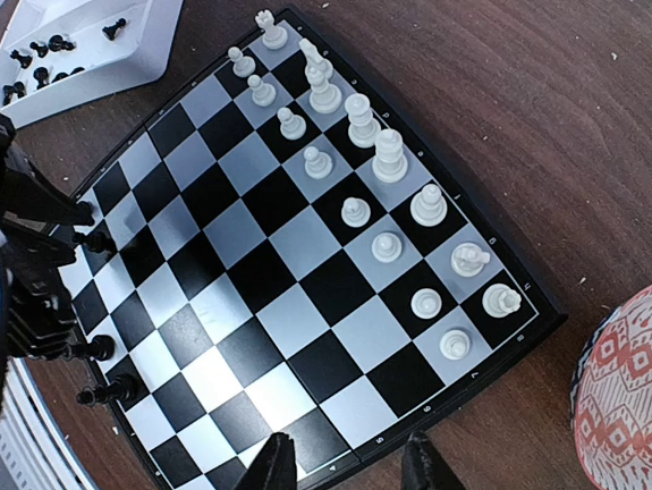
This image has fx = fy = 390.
nearer item, the spot at pixel (449, 390) vs the spot at pixel (274, 211) - The spot at pixel (449, 390).
distance from camera to the spot at pixel (509, 157) - 21.4 cm.
camera-to-spot at pixel (522, 487) distance - 18.4 cm.
closer one (the spot at pixel (285, 47), the spot at pixel (99, 106)) - The spot at pixel (285, 47).
depth of the spot at pixel (609, 145) - 20.0 cm.
distance from the spot at pixel (449, 390) to the spot at pixel (609, 145) - 18.8 cm.
